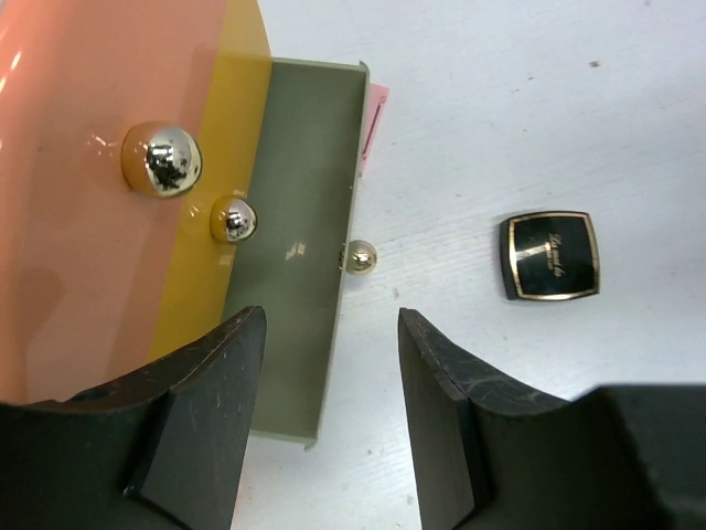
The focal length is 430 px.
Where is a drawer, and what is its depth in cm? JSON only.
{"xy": [298, 221], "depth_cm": 24.7}
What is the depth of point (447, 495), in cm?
7.6
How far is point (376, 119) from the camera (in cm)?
34.0
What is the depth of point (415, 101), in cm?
35.1
